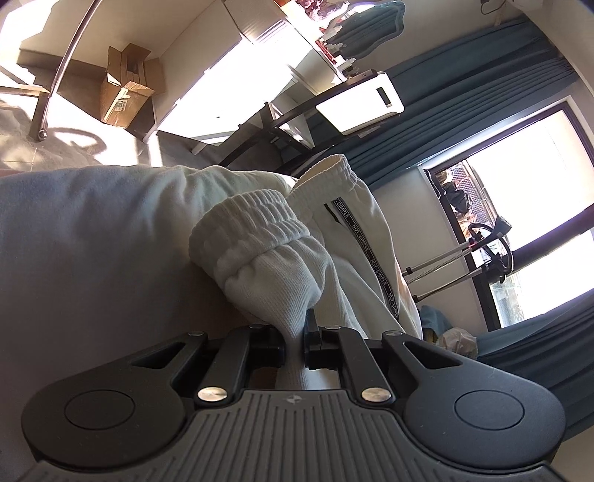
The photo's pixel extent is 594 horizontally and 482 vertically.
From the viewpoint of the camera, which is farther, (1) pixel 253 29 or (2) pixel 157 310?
(1) pixel 253 29

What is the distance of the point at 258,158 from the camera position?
5.598 ft

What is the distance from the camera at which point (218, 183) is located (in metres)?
0.232

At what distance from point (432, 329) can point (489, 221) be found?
92.1 cm

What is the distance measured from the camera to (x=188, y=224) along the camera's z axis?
0.590 ft

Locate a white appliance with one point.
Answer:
(364, 108)

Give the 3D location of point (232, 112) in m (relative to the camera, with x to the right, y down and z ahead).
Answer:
(-0.246, -0.551, 1.013)

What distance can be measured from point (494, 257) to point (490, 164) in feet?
2.799

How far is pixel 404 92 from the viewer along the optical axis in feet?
5.003

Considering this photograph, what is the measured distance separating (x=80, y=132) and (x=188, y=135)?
1.514 ft

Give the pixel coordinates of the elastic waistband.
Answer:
(327,174)

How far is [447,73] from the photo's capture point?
4.443ft

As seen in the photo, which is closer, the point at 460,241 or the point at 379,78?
the point at 379,78

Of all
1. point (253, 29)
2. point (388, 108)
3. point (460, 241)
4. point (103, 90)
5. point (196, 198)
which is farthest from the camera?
point (460, 241)

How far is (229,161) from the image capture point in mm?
1321

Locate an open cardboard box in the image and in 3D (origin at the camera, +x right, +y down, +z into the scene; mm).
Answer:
(126, 89), at (-595, -566, 739)

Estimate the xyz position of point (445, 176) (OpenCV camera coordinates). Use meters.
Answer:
(1.084, -0.517, 1.741)

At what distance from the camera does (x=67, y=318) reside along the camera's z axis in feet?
0.319

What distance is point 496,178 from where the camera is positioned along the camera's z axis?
59.80 inches

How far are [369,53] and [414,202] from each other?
995mm

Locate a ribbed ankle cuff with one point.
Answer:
(260,237)
